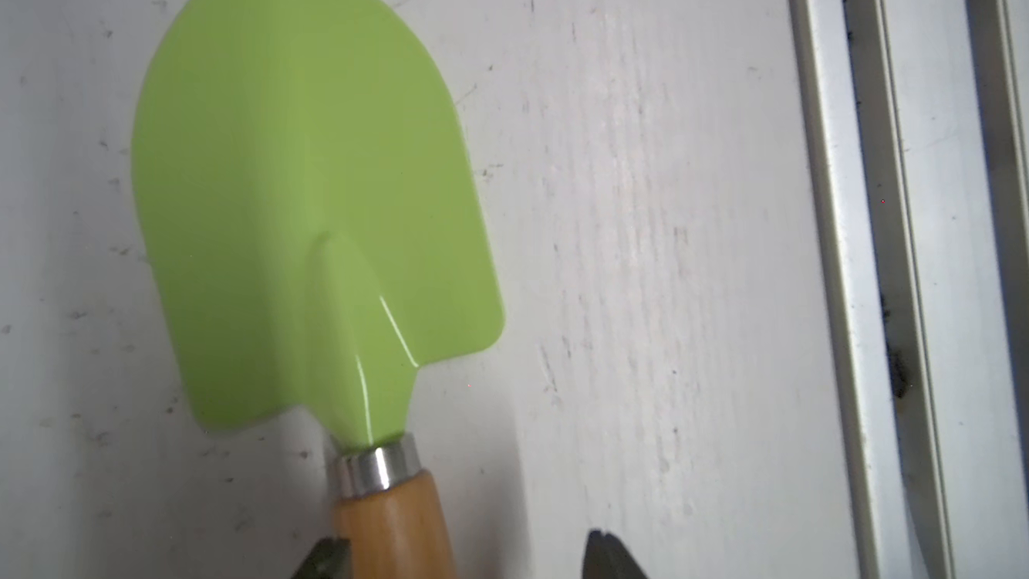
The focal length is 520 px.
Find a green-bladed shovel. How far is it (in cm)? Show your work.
Location: (313, 172)
Edge pixels: (185, 386), (501, 310)
Size in pixels = √((501 − 185)² + (386 − 310)²) = 325 px
True size ≈ 7.6 cm
Distance = focal length × true size / size in pixels = 520 × 7.6 / 325 = 12.2 cm
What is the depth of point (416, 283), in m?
0.122
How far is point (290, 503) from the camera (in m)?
0.124
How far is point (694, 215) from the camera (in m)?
0.127
